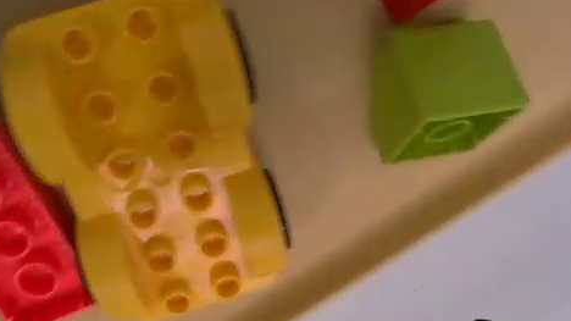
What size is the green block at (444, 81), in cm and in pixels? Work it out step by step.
True span ≈ 4.2 cm
Edge pixels: (434, 23), (456, 152)
Span in pixels = √((456 − 434)² + (152 − 23)²) = 131 px
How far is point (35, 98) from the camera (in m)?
0.112
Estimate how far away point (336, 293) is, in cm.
17.9
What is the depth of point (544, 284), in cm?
20.3
